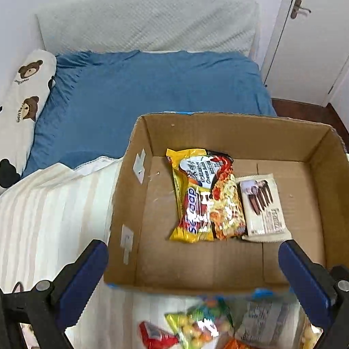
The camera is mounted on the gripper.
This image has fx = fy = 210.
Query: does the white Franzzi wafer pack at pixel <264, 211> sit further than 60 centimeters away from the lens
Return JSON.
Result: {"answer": false}
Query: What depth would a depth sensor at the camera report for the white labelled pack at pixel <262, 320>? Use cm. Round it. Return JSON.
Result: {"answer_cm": 22}
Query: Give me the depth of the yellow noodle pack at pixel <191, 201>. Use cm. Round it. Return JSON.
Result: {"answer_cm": 31}
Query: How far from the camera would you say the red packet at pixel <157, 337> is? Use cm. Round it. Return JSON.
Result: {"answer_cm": 22}
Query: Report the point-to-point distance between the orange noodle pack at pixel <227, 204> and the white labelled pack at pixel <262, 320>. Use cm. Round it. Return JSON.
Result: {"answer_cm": 19}
